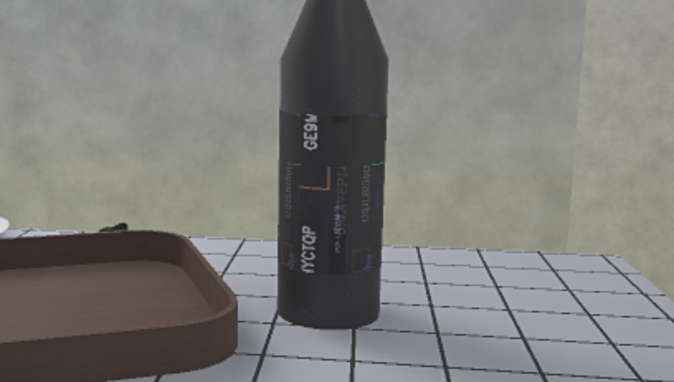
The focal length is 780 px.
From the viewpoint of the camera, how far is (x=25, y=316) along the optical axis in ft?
1.760

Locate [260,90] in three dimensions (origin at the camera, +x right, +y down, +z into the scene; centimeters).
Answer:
(-9.8, -12.9, 98.9)

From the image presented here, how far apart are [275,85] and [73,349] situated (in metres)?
0.599

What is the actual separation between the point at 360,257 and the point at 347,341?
0.058 metres

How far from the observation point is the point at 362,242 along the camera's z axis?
543mm

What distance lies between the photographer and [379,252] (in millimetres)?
561

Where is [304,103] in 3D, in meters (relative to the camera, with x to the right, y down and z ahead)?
(-0.022, -0.059, 0.522)

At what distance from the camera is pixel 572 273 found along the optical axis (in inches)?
27.82

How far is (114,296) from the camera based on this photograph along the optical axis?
586 mm

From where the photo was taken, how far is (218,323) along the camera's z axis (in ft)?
1.565

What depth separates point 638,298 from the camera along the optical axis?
2.119ft

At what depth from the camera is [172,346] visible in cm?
46.0

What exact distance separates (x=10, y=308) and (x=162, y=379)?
0.168 metres
